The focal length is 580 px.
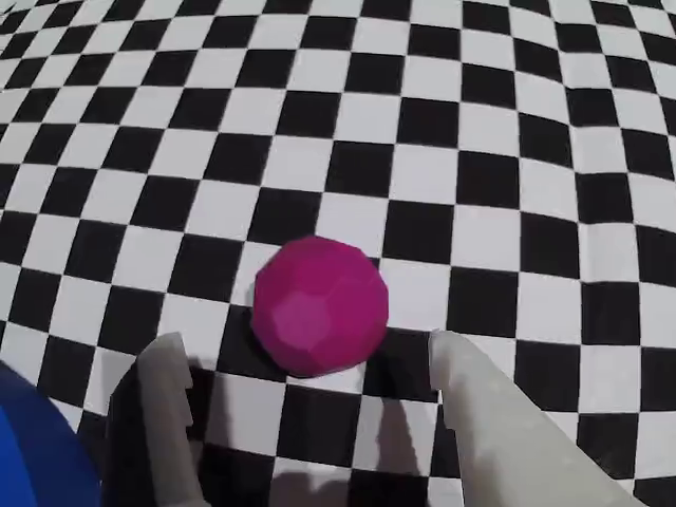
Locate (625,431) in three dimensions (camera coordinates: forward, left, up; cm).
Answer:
(14.3, -7.0, -5.2)

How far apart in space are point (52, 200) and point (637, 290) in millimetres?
198

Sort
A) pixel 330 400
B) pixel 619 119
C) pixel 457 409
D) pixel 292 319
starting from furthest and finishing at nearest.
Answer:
pixel 619 119
pixel 330 400
pixel 292 319
pixel 457 409

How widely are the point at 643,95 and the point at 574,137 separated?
0.040 meters

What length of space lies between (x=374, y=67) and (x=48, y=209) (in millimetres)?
129

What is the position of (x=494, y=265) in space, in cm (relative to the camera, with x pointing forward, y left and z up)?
(16.6, -3.3, -0.5)

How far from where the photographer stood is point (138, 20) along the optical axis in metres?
0.217

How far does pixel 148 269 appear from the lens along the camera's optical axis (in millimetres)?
163

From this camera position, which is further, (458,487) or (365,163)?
(365,163)

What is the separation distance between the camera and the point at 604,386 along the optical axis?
0.490 feet

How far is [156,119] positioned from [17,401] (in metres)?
0.115

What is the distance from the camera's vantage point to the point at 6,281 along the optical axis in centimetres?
16.0

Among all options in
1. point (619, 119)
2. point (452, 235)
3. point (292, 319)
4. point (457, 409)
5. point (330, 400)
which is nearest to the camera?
point (457, 409)

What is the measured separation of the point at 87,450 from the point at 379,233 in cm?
11.1

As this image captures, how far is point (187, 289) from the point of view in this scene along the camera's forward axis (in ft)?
0.527

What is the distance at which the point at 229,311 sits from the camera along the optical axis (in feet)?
0.519

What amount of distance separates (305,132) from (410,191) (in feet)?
0.134

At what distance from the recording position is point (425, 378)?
151mm

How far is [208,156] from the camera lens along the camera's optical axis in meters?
0.183

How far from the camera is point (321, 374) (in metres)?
0.138

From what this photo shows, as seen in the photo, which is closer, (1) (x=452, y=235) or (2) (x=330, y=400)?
(2) (x=330, y=400)

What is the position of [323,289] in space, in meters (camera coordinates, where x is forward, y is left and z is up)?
(0.127, 0.012, -0.009)

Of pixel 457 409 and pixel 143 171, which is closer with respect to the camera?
pixel 457 409
